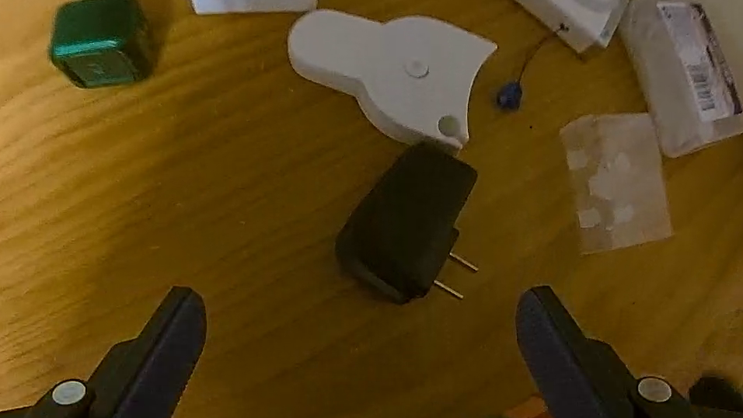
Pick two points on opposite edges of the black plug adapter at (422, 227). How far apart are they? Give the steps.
Real span ≈ 5.8 cm
Opposite edges: (383, 294), (462, 162)
Apparent span = √((462 − 383)² + (294 − 162)²) = 154 px
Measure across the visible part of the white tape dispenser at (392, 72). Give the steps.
Real span ≈ 7.8 cm
Opposite edges: (288, 40), (469, 96)
Apparent span = √((469 − 288)² + (96 − 40)²) = 189 px
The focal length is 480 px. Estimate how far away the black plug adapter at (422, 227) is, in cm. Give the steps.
Depth = focal length × real span ÷ apparent span = 480 × 5.8 ÷ 154 = 18.1 cm
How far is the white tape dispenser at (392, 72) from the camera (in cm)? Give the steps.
Depth = focal length × real span ÷ apparent span = 480 × 7.8 ÷ 189 = 19.8 cm
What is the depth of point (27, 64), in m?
0.186
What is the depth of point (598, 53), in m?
0.219
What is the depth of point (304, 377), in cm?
17.5
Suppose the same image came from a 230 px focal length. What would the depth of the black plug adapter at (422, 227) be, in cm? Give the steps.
Depth = focal length × real span ÷ apparent span = 230 × 5.8 ÷ 154 = 8.7 cm
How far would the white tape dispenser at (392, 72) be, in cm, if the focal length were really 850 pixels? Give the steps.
Depth = focal length × real span ÷ apparent span = 850 × 7.8 ÷ 189 = 35.1 cm
